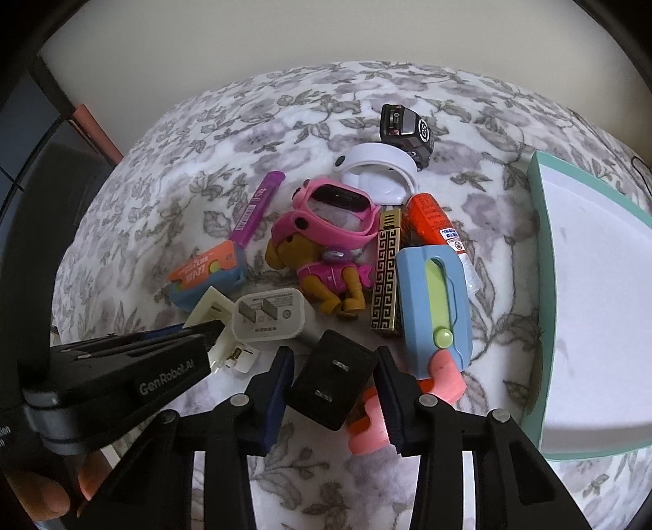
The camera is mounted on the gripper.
Prompt: The black charger at (332,383) — how wide is it in reality in centimetres?
Response: It measures about 2.7 cm.

Prompt: What depth would a depth sensor at the camera report for the blue sliding cutter at (436,301) in centimetres?
Response: It's roughly 12.3 cm from the lens.

Prompt: What depth does the camera see the black charger at (332,383) at in centimetres?
Response: Approximately 9.7 cm.

